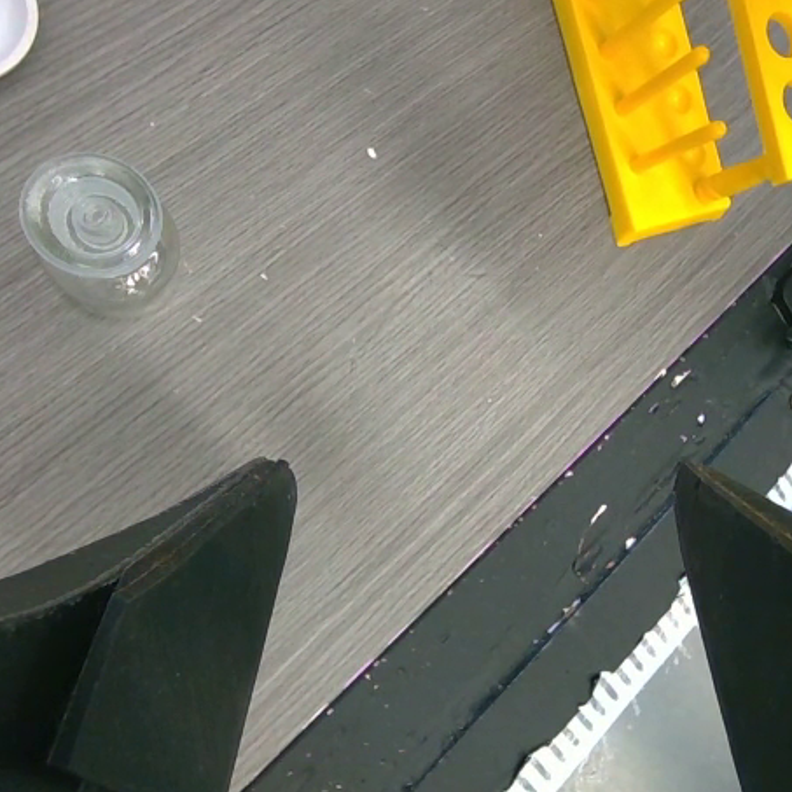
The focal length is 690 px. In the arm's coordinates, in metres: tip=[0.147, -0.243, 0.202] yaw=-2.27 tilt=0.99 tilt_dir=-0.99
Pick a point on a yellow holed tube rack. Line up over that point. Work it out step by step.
Yellow holed tube rack: pixel (633, 58)
Spot straight below the gripper: (327, 449)
Offset right in the image ≈ 0.155 m
Offset up in the image ≈ 0.210 m
Image right, in the arm's axes = (cos(yaw), sin(yaw)) = (cos(-2.27), sin(-2.27)) = (-0.644, -0.765)
Image up, in the arm's axes = (-sin(yaw), cos(yaw)) = (0.765, -0.644)
Move = offset right * image right + offset up * image up = 0.155 * (-0.644, -0.765) + 0.210 * (0.765, -0.644) = (0.061, -0.254) m
New position = tip + move = (0.147, -0.243) + (0.061, -0.254) = (0.208, -0.497) m
Length of the move = sqrt(0.061^2 + (-0.254)^2) = 0.261 m
Already lined up (within 0.02 m)? 0.261 >= 0.02, so no
